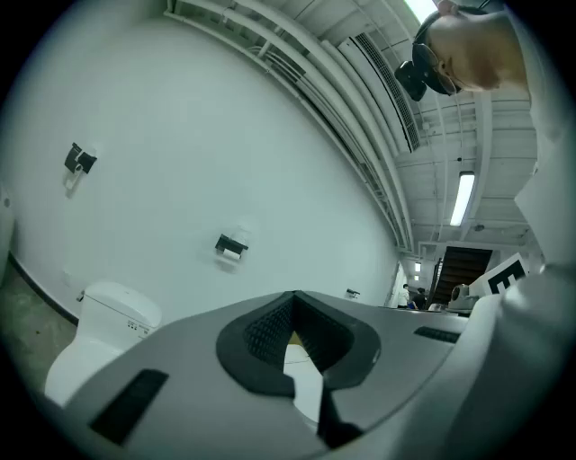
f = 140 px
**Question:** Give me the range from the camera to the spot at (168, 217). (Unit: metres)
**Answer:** About 0.603 metres.

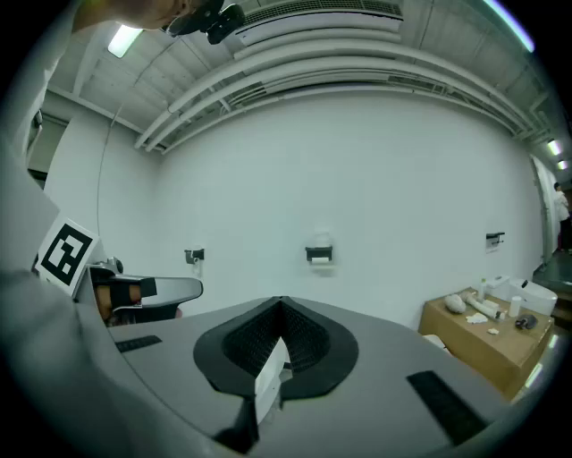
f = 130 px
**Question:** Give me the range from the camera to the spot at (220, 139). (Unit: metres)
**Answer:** About 1.208 metres.

